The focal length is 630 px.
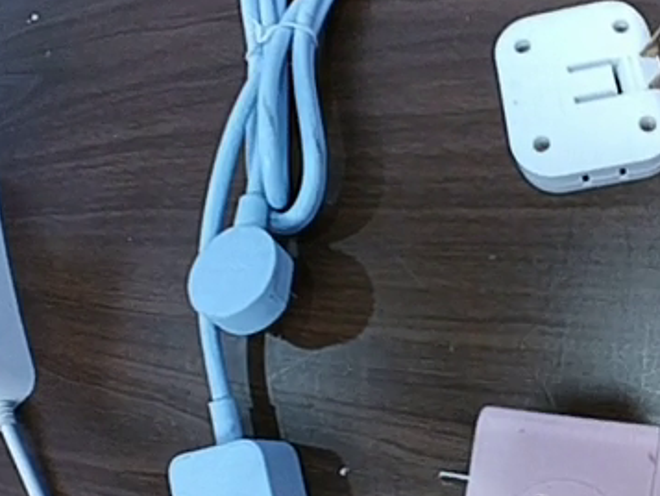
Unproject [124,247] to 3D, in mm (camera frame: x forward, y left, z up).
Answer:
(292, 99, 1)

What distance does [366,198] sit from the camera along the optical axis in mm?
238

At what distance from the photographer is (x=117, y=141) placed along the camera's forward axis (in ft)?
1.036

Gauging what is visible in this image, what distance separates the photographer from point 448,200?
0.222 meters

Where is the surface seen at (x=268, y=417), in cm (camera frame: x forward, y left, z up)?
(23.2, 2.4, -6.4)

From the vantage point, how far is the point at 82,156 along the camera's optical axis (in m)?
0.327

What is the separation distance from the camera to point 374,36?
0.845 ft

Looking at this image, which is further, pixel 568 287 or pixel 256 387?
pixel 256 387

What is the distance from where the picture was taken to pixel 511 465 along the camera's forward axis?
0.132 meters

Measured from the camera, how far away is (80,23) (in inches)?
14.59

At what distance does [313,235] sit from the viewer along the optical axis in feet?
0.800

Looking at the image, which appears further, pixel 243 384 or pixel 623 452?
pixel 243 384

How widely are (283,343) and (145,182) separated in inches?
4.55

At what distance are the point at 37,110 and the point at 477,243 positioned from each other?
295 mm

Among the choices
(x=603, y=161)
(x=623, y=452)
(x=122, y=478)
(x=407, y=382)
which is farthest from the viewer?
(x=122, y=478)

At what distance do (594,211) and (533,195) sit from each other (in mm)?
22

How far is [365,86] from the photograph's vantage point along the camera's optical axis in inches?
9.93

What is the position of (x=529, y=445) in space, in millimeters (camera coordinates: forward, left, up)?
(132, -44, -45)

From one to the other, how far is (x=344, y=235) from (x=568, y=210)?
8.3 centimetres

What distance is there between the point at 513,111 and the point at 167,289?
0.163 meters

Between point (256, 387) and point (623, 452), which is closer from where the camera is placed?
point (623, 452)

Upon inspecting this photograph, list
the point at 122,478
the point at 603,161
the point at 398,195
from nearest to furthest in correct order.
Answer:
the point at 603,161 < the point at 398,195 < the point at 122,478

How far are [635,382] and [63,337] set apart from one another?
10.27 inches
